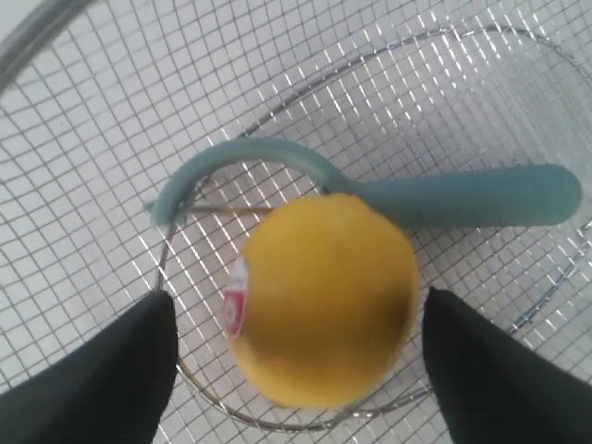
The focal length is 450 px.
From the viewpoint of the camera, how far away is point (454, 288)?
0.627 ft

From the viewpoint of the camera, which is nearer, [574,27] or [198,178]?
[198,178]

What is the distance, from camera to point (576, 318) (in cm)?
20.2

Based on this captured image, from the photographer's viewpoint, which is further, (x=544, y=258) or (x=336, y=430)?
(x=544, y=258)

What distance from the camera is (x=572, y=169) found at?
0.678 ft

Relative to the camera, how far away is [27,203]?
0.170 metres

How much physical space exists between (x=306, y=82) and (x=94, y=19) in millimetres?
82

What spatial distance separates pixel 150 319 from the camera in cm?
9.9

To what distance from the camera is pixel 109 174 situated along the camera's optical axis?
0.162 metres

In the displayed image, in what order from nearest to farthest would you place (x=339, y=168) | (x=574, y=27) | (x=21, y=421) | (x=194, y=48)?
(x=21, y=421)
(x=194, y=48)
(x=339, y=168)
(x=574, y=27)

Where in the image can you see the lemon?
[324,300]

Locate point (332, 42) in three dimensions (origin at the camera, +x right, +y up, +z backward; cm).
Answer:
(1.5, 6.5, -18.7)

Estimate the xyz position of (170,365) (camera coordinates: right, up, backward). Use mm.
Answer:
(-31, -41, -113)

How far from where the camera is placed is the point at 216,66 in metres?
0.168

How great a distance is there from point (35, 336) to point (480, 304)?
172mm

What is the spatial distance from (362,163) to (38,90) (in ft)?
0.386

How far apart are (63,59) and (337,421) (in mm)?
159

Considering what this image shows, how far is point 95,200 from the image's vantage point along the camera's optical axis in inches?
6.52
